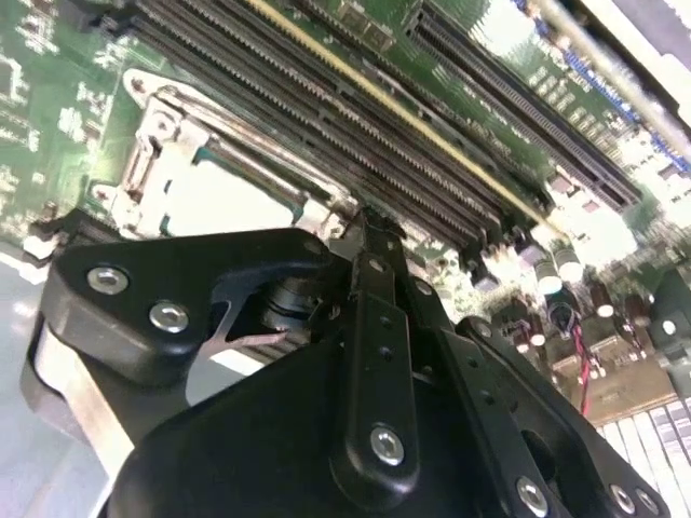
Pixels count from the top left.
<question>Give the depth of the surface at (66, 28) relative to the camera. Measure in cm. Format: JSON</question>
<answer>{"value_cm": 13.0}</answer>
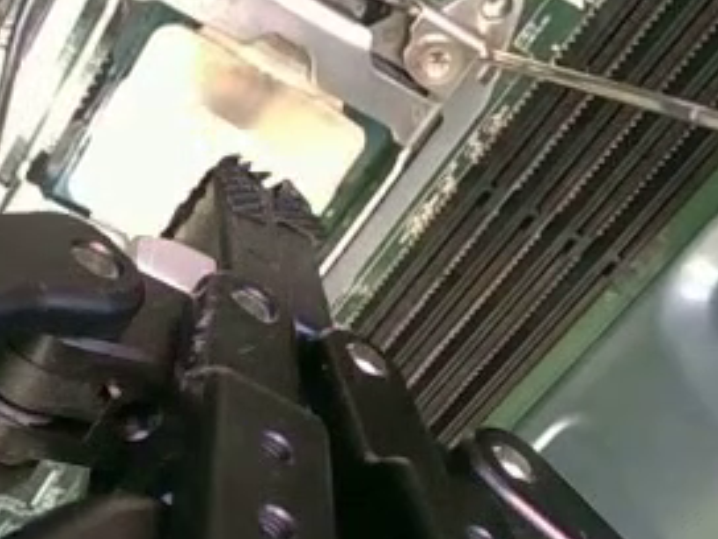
<question>Give the depth of the surface at (642, 128) relative to the camera. Measure in cm. Format: JSON</question>
<answer>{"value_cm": 20.1}</answer>
